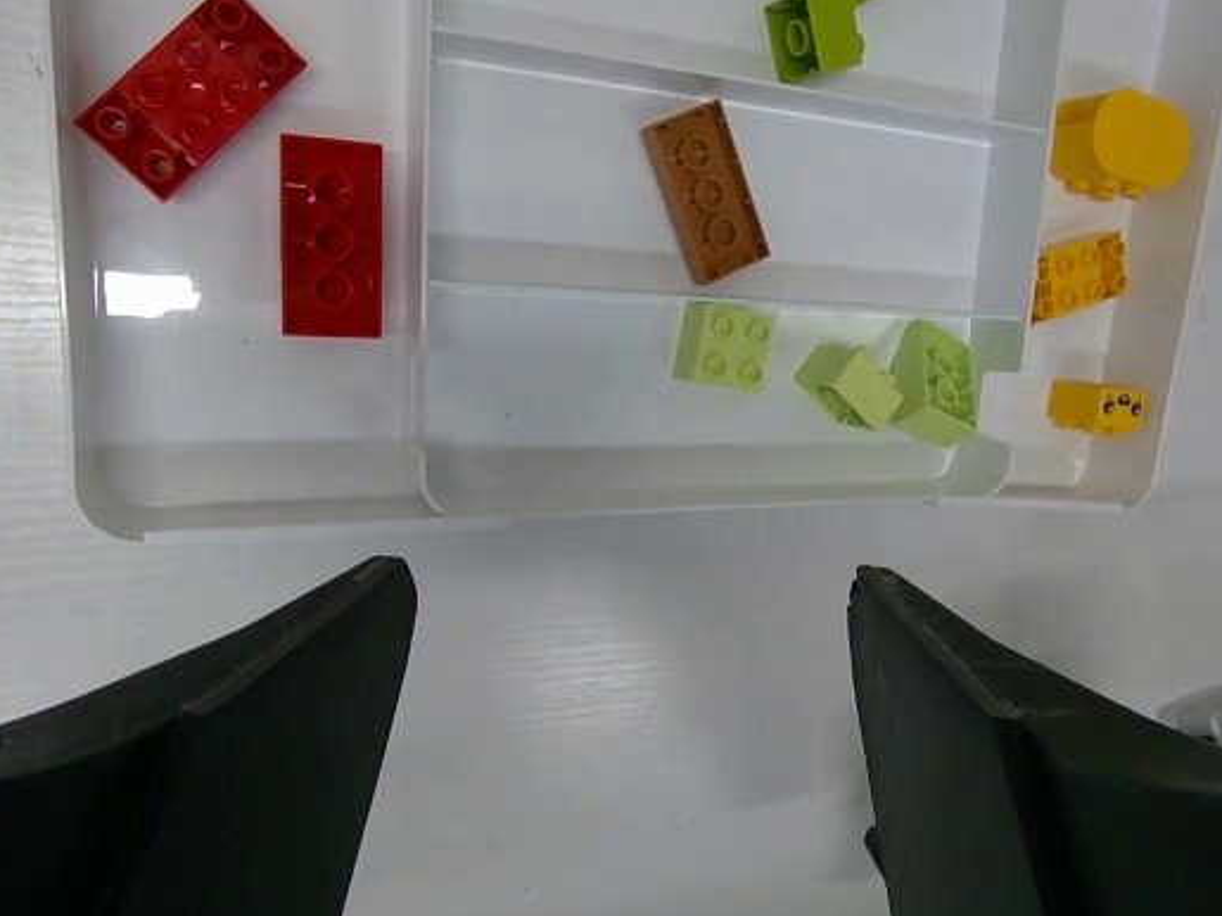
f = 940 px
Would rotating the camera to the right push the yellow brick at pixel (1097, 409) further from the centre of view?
no
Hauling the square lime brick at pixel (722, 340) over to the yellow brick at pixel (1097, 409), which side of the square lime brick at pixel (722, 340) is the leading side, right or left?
right
